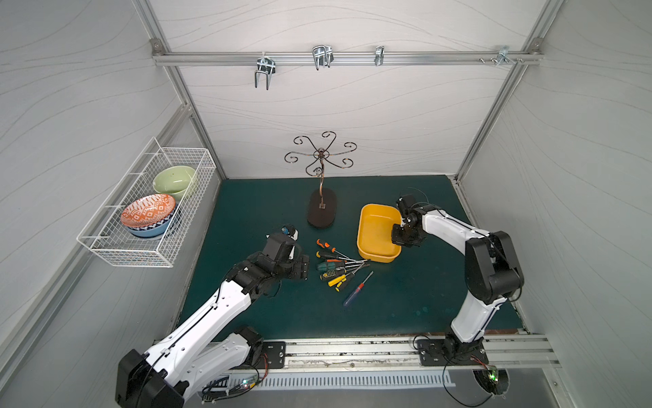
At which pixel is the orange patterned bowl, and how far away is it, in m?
(156, 207), 0.657 m
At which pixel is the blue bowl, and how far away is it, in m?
(158, 229), 0.583 m
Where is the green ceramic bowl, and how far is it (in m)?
(175, 180), 0.750 m
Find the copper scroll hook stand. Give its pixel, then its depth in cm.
(315, 168), 79.8 cm
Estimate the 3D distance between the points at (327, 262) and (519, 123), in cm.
84.9
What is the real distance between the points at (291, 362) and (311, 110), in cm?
87.8
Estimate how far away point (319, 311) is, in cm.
87.1
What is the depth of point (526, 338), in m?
0.807
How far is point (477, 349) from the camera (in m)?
0.694
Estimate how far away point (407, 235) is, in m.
0.819
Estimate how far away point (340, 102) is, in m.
0.973
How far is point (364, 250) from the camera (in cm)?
91.6
